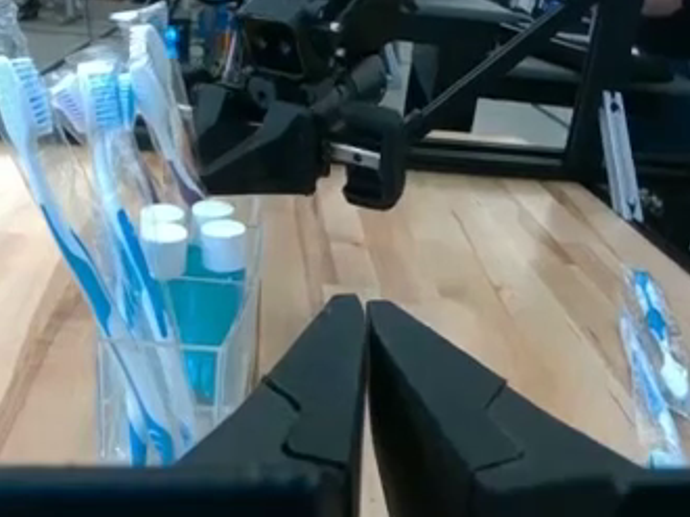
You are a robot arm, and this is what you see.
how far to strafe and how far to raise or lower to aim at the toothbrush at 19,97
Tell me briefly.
Shift it 0.110 metres left and 0.012 metres up.
